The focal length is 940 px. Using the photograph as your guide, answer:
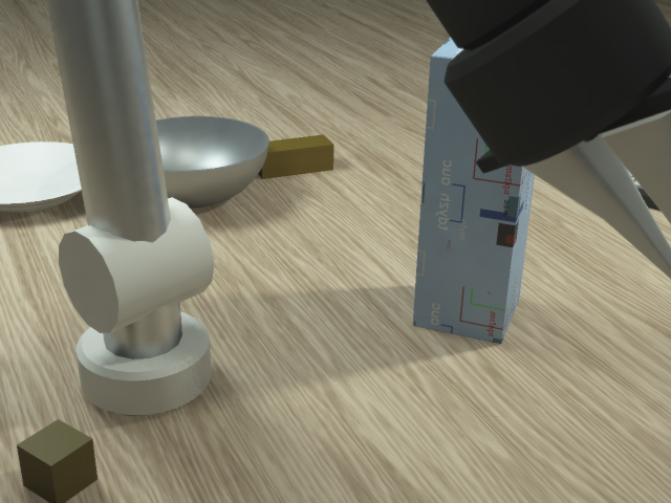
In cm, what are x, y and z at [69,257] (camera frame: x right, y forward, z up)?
(-16.8, 59.1, -0.4)

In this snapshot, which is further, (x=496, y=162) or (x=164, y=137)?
(x=164, y=137)

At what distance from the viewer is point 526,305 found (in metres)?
0.753

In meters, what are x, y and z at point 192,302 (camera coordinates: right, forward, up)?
(-0.114, 0.746, -0.040)

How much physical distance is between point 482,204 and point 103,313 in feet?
0.879

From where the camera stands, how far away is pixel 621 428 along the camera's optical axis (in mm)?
615

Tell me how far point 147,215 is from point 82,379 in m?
0.128

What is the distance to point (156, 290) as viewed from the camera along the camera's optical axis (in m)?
0.583

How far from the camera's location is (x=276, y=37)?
4.878ft

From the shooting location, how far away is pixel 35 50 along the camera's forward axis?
1398 mm

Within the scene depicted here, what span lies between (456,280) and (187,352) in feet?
0.672

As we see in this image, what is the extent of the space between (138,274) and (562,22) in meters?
0.356

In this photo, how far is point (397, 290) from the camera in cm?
76.9

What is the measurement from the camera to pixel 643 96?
0.287m

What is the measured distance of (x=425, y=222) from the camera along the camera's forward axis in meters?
0.679

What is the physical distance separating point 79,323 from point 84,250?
0.515ft

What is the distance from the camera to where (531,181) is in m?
0.695

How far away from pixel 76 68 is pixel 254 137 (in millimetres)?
420

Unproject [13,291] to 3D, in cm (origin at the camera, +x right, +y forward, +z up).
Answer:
(-26.1, 75.5, -3.3)
